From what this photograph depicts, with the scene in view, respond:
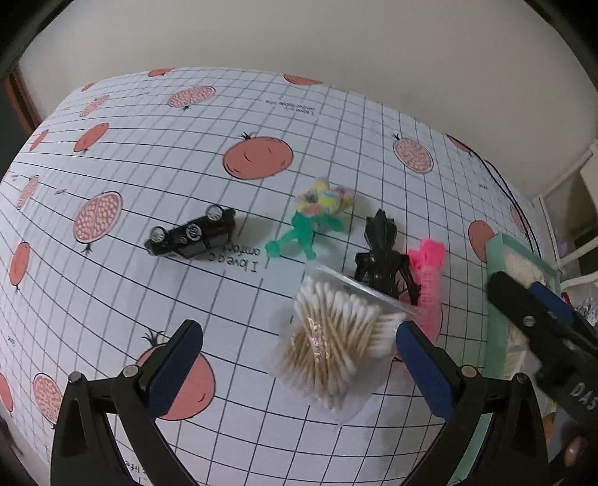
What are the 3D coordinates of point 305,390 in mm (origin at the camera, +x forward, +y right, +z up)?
(117, 4, -77)

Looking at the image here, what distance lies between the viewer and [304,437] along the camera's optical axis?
133 millimetres

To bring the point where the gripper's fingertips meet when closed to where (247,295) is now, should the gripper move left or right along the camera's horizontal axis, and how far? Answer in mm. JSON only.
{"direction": "left", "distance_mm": 37}

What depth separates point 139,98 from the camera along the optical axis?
0.797 feet

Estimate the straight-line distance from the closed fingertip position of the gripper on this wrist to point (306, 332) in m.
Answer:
0.01

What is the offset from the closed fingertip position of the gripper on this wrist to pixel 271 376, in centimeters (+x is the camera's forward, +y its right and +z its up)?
(1.8, -1.9, -5.0)

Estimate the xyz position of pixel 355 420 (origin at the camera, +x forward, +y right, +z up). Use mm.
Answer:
(142, 45, -127)

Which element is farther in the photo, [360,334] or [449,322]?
[449,322]

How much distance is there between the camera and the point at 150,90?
25.3cm

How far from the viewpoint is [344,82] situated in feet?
0.96

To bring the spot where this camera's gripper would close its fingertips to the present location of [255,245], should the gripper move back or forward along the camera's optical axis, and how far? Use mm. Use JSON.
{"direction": "forward", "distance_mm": 51}

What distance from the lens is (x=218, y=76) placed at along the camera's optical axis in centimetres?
27.5

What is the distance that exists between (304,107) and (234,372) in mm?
310

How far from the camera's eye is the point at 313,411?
14.2 cm

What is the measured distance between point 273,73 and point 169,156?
0.766ft

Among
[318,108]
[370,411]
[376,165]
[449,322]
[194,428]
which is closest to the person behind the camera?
[194,428]

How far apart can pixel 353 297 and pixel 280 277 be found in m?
0.06

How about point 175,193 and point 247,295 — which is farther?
point 175,193

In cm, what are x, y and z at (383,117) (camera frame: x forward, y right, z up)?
(27.9, 12.7, 20.7)

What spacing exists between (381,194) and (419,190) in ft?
0.19

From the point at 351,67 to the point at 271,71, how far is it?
134 millimetres

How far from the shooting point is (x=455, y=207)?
23.6 cm

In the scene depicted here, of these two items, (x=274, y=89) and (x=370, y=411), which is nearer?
(x=370, y=411)

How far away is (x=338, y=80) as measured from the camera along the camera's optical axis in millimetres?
292

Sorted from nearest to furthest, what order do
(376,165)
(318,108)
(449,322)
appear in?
(449,322)
(376,165)
(318,108)

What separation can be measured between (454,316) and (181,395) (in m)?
0.25

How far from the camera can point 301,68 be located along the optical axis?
28.6cm
